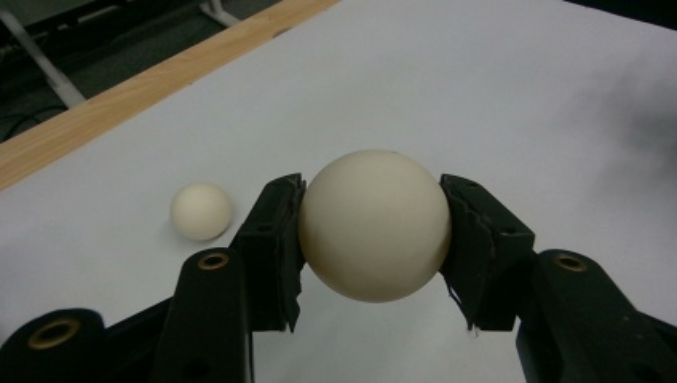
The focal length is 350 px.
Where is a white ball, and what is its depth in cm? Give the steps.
Pixel: (200, 203)
Edges: (201, 182), (201, 240)
Apparent size = 240 - 182 = 58 px
Physical size ≈ 3.8 cm
Distance from the camera = focal length × physical size / apparent size = 350 × 3.8 / 58 = 22.9 cm
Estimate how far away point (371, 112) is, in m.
0.321
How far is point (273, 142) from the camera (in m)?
0.302
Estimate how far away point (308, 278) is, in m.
0.227
